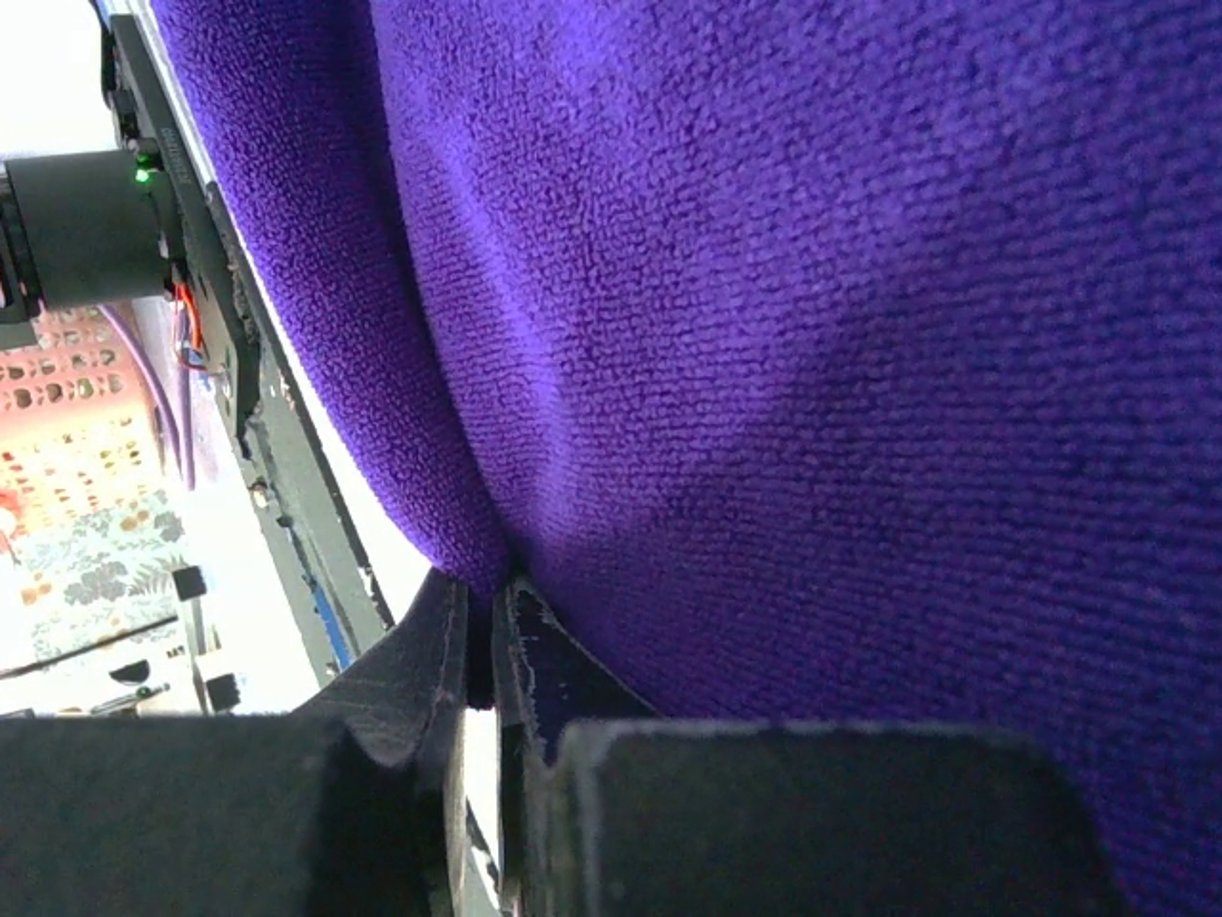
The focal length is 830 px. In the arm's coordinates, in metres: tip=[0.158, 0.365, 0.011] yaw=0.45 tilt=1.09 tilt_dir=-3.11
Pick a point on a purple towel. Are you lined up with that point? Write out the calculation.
Purple towel: pixel (783, 291)
Where the gripper would land, going straight down: (485, 565)
Offset right in the picture ≈ 0.059 m
Offset up in the picture ≈ 0.067 m
Picture right, in the arm's axes = (cos(yaw), sin(yaw)) = (cos(0.45), sin(0.45)) = (0.900, 0.435)
Picture up, in the arm's axes = (-sin(yaw), cos(yaw)) = (-0.435, 0.900)
Move = offset right × picture right + offset up × picture up = 0.059 × (0.900, 0.435) + 0.067 × (-0.435, 0.900) = (0.024, 0.086) m
Target = tip + move = (0.158, 0.365) + (0.024, 0.086) = (0.182, 0.451) m
Distance to move = √(0.024² + 0.086²) = 0.089 m
Lined up (within 0.02 m)? 0.089 ≥ 0.02, so no
